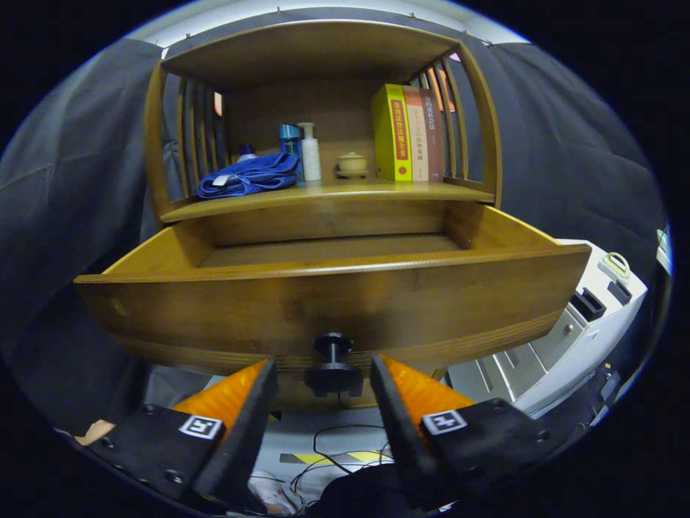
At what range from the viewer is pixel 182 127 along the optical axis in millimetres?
325

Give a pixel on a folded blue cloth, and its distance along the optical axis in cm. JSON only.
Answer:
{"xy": [250, 177], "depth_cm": 37.3}

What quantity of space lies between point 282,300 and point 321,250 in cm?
25.2

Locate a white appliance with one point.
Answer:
(580, 317)

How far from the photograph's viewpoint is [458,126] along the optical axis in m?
0.366

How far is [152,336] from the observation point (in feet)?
0.530

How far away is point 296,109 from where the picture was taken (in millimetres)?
534

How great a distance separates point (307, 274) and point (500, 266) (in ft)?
0.444

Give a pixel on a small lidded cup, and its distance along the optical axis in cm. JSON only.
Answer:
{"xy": [352, 164], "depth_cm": 53.3}

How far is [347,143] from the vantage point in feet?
1.914

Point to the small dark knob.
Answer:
[331,361]

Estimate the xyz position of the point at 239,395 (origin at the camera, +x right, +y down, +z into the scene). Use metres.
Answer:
(-0.052, 0.079, 0.093)

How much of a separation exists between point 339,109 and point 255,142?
0.837 ft

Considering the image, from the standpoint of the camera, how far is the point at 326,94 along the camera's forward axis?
517mm

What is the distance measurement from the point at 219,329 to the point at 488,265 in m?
0.203

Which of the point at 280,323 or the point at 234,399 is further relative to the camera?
the point at 280,323

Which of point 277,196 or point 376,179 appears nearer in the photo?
point 277,196

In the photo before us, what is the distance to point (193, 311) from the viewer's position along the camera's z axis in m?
0.148

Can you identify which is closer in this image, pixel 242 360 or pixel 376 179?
pixel 242 360

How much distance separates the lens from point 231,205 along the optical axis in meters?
0.310

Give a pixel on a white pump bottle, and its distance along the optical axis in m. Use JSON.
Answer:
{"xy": [310, 153], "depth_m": 0.543}

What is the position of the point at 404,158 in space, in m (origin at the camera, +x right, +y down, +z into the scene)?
(0.133, -0.247, 0.464)
